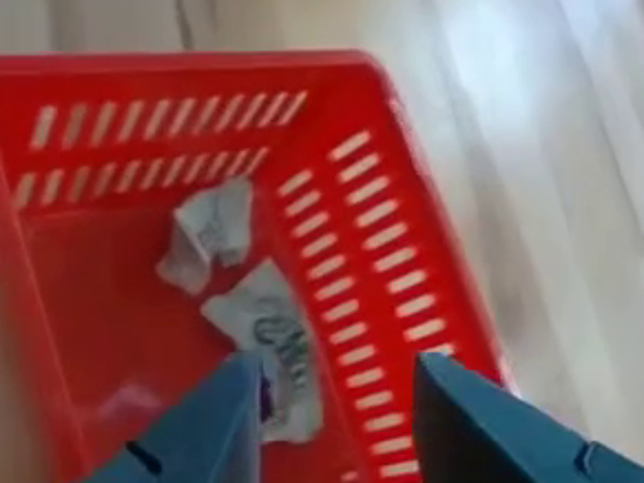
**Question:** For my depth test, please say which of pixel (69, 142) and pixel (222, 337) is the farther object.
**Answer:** pixel (222, 337)

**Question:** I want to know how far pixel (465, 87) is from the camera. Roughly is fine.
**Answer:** 32 centimetres

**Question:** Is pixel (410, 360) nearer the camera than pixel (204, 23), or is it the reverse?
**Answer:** pixel (410, 360)

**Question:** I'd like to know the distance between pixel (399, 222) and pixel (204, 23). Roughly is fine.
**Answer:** 10 centimetres

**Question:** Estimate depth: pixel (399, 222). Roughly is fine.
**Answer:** 20 centimetres

